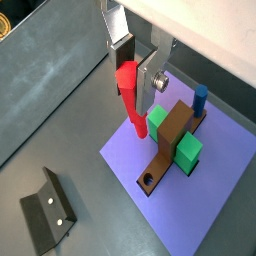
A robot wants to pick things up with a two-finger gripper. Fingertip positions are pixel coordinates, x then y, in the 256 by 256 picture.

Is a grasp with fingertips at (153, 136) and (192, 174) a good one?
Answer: Yes

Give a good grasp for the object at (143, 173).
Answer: [[154, 132], [198, 167]]

